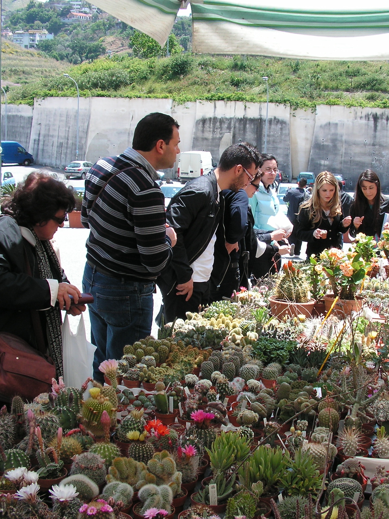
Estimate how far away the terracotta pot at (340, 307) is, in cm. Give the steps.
Endpoints: (324, 305), (361, 308)
Real size: about 28.2 cm
Size in the image = sqrt((361 - 324)^2 + (308 - 305)^2) = 37 px
Focal length: about 540 px
Distance from the camera = focal length * real size / size in the image = 540 * 28.2 / 37 = 411.6 cm
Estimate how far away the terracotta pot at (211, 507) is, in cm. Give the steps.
Endpoints: (190, 497), (225, 511)
Real size: about 11.7 cm
Size in the image = sqrt((225 - 190)^2 + (511 - 497)^2) = 38 px
Distance from the camera = focal length * real size / size in the image = 540 * 11.7 / 38 = 166.3 cm
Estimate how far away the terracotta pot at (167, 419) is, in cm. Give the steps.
Endpoints: (154, 414), (177, 416)
Real size: about 9.9 cm
Size in the image = sqrt((177 - 154)^2 + (416 - 414)^2) = 23 px
Distance from the camera = focal length * real size / size in the image = 540 * 9.9 / 23 = 232.4 cm
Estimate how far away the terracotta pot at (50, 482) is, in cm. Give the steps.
Endpoints: (37, 483), (67, 471)
Real size: about 10.5 cm
Size in the image = sqrt((67 - 37)^2 + (483 - 471)^2) = 32 px
Distance from the camera = focal length * real size / size in the image = 540 * 10.5 / 32 = 177.2 cm
